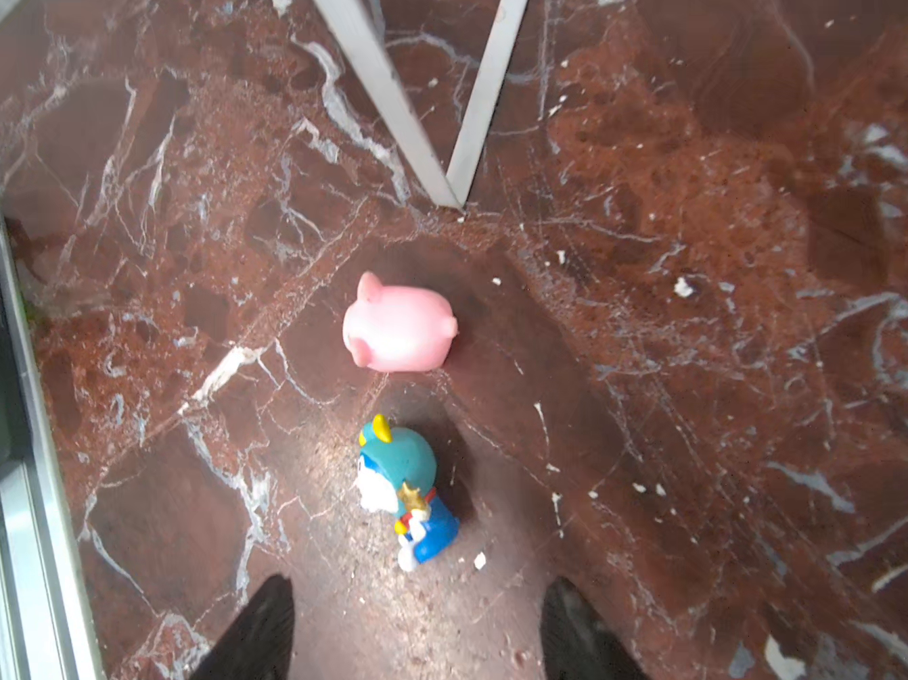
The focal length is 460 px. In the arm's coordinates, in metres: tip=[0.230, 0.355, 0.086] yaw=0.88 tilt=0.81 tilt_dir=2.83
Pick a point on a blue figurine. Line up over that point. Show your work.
Blue figurine: at (408, 489)
Spot straight below the gripper: (484, 543)
Offset right in the image ≈ -0.018 m
Offset up in the image ≈ 0.017 m
Image right, in the arm's axes = (cos(yaw), sin(yaw)) = (cos(0.88), sin(0.88)) = (0.637, 0.771)
Image up, in the arm's axes = (-sin(yaw), cos(yaw)) = (-0.771, 0.637)
Move = offset right * image right + offset up * image up = -0.018 * (0.637, 0.771) + 0.017 * (-0.771, 0.637) = (-0.025, -0.003) m
Target = tip + move = (0.230, 0.355) + (-0.025, -0.003) = (0.205, 0.352) m
Length of the move = sqrt((-0.025)^2 + (-0.003)^2) = 0.025 m
Already lined up (within 0.02 m)? 0.025 >= 0.02, so no
